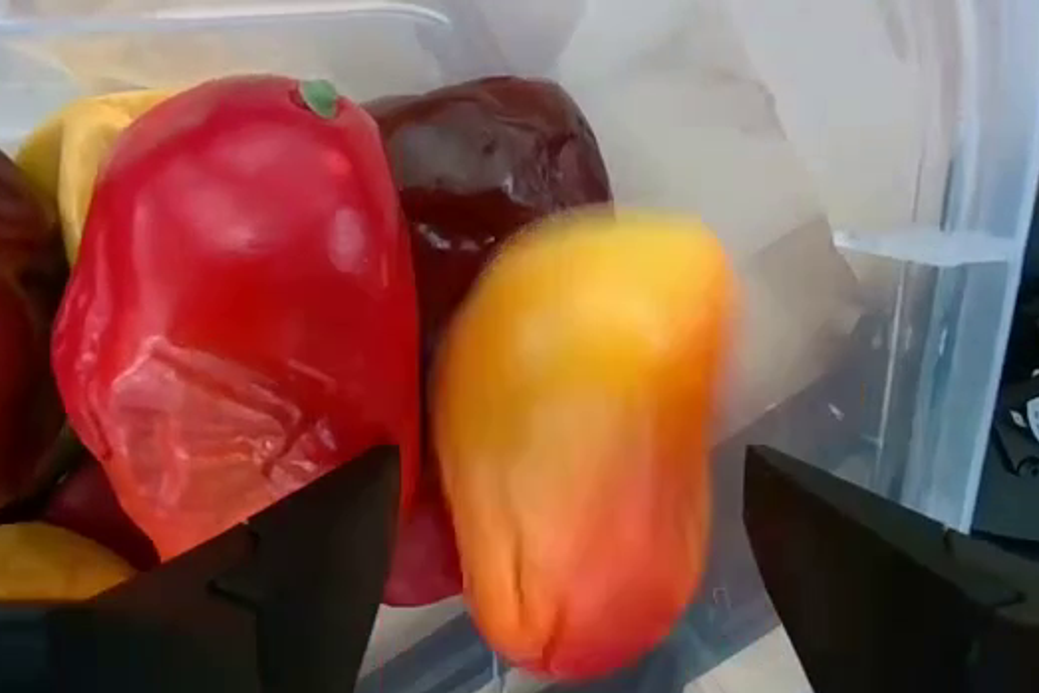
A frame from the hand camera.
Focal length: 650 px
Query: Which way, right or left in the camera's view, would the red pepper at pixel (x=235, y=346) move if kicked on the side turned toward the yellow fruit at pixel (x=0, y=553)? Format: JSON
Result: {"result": "right"}
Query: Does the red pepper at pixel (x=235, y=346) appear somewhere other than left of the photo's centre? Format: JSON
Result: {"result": "no"}
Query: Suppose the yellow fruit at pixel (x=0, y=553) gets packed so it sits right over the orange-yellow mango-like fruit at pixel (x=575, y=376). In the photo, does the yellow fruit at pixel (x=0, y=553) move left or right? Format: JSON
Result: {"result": "right"}
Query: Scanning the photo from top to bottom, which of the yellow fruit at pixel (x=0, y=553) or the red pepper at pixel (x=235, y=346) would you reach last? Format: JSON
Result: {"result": "the yellow fruit"}
